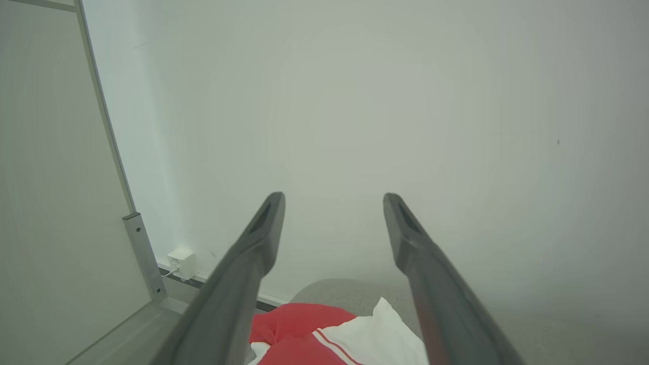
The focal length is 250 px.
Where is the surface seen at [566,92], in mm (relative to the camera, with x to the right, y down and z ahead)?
(385, -160, 372)

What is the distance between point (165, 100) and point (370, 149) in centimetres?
62.3

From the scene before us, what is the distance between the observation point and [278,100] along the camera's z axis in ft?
1.862

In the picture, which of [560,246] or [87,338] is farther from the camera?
[87,338]

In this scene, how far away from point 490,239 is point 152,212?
38.71 inches

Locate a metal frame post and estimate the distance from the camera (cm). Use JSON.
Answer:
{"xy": [144, 256], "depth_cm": 70.6}

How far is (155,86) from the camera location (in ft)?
2.311

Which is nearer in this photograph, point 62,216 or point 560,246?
point 560,246

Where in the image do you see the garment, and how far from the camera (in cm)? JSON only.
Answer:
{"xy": [324, 337], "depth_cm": 31.2}

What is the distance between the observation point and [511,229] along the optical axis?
1.489 ft

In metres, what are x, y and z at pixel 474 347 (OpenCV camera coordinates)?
(0.033, 0.034, 0.053)

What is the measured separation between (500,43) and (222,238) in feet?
2.677

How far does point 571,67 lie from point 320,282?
0.551 metres

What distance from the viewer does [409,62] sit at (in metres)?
0.448

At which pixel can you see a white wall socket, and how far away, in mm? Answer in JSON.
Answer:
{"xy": [181, 264], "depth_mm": 834}

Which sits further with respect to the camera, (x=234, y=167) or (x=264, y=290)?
(x=264, y=290)

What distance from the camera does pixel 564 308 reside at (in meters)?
0.452

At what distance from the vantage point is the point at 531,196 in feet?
1.404

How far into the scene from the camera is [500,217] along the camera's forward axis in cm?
45.6

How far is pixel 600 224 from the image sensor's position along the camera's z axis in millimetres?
398
